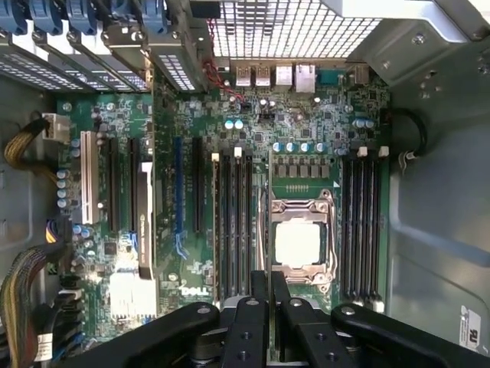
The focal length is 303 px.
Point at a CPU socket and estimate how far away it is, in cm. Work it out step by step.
Position in the image: (300, 240)
Edge pixels: (299, 199), (303, 283)
Span in pixels = √((303 − 299)² + (283 − 199)²) = 84 px
True span ≈ 8.2 cm
Distance = focal length × true span ÷ span in pixels = 303 × 8.2 ÷ 84 = 29.6 cm
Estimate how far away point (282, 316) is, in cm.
10.5
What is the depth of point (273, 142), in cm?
29.1
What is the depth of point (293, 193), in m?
0.29
